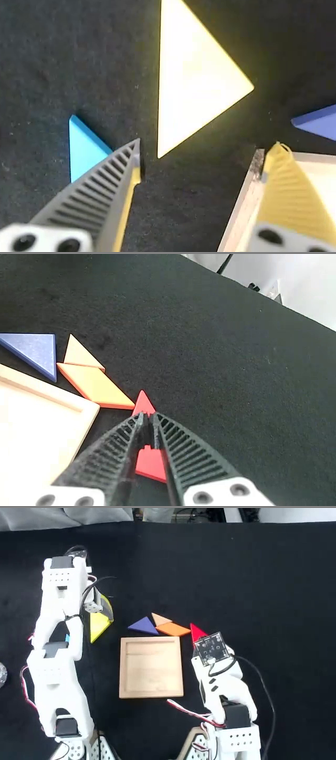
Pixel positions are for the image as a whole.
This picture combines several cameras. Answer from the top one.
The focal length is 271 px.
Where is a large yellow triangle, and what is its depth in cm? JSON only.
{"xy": [193, 79], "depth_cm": 13.4}
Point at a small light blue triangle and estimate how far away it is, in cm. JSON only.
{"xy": [86, 151], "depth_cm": 15.2}
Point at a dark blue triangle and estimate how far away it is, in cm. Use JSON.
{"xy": [331, 123], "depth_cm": 14.2}
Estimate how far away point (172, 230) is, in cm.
19.9
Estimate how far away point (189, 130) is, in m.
0.15
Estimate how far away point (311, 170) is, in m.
0.16
